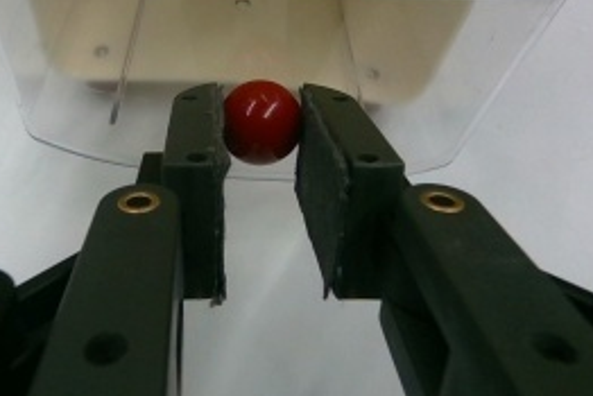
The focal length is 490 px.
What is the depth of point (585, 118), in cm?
19.5
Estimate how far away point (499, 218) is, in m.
0.161
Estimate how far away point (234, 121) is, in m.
0.107
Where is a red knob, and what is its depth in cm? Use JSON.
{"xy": [261, 121], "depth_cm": 10.5}
